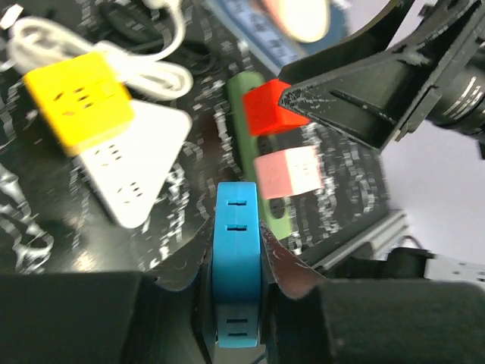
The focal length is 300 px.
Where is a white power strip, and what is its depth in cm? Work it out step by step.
Pixel: (126, 168)
Edges: (105, 203), (153, 104)
Size in pixels = √((153 − 105)² + (203 − 104)²) = 110 px
Physical size ≈ 11.3 cm
Distance from the camera = focal length × physical size ÷ size in pixels = 300 × 11.3 ÷ 110 = 30.8 cm
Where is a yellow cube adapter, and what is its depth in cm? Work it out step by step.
Pixel: (83, 102)
Edges: (46, 119), (115, 78)
Size in pixels = √((115 − 46)² + (119 − 78)²) = 80 px
Physical size ≈ 5.9 cm
Distance from the camera = focal length × physical size ÷ size in pixels = 300 × 5.9 ÷ 80 = 22.1 cm
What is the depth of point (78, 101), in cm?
22.2
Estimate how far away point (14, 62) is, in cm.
27.3
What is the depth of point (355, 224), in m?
0.628
